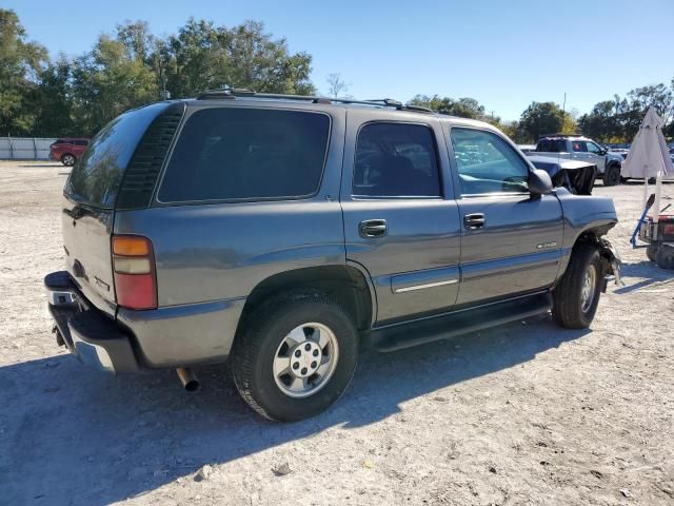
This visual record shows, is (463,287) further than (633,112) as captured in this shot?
No

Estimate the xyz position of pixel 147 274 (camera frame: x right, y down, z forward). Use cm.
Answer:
(-94, 11, 257)

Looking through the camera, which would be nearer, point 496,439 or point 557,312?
point 496,439

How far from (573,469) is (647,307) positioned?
355 cm

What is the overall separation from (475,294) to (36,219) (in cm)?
983

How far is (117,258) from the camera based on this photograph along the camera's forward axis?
8.52ft

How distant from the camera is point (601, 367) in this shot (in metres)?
4.09

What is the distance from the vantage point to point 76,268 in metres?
3.31

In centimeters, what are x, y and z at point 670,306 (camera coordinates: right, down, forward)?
(365, 58, 565)

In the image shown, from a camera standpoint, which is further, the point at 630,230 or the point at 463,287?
the point at 630,230

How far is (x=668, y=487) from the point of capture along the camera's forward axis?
8.77 feet

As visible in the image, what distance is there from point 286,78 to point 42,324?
177 ft

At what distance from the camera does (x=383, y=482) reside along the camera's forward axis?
2.67 meters

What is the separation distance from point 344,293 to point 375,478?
1160 millimetres

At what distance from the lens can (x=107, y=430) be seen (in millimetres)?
3109

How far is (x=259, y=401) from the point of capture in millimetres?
3000

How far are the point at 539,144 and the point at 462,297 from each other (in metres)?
17.5

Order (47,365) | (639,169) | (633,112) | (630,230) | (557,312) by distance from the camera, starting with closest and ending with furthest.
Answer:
(47,365) → (557,312) → (639,169) → (630,230) → (633,112)

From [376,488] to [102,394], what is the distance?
2036 millimetres

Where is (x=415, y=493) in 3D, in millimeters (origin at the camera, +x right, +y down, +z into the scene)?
(393, 1205, 2586)

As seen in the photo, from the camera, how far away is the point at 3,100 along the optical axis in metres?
46.7

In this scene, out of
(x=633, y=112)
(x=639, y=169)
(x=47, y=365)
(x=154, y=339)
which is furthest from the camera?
(x=633, y=112)

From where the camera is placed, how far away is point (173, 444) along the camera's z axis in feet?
9.77
